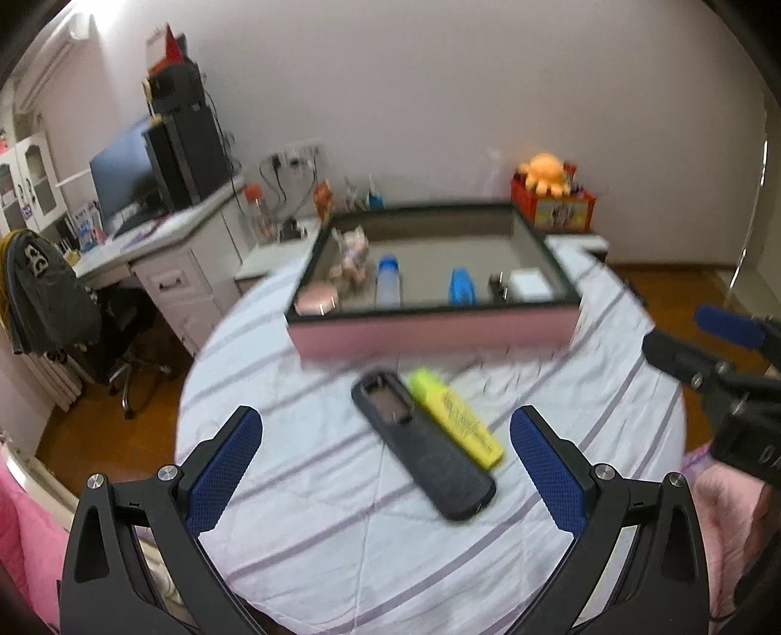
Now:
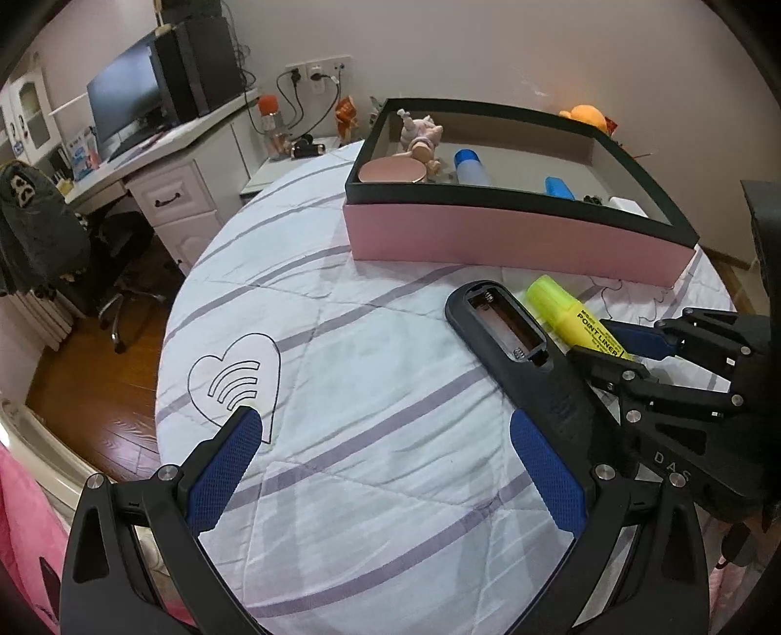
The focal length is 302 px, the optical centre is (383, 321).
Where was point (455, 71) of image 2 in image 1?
[417, 146]
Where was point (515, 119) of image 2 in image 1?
[439, 213]
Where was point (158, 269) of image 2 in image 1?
[163, 343]
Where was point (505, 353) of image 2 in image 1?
[383, 419]
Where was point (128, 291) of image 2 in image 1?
[136, 362]
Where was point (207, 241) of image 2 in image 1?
[206, 321]
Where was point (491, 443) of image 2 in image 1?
[371, 473]
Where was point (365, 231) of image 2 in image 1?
[303, 342]
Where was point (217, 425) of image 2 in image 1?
hidden
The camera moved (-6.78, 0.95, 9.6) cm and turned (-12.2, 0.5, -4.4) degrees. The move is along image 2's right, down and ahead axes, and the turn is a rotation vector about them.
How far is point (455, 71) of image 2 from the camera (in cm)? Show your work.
Match in image 1: (417, 146)
Lens distortion: too large to triangulate
Depth ≈ 77.2 cm
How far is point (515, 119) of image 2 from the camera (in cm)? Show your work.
Match in image 1: (439, 213)
Lens distortion: too large to triangulate
Depth ≈ 28.1 cm
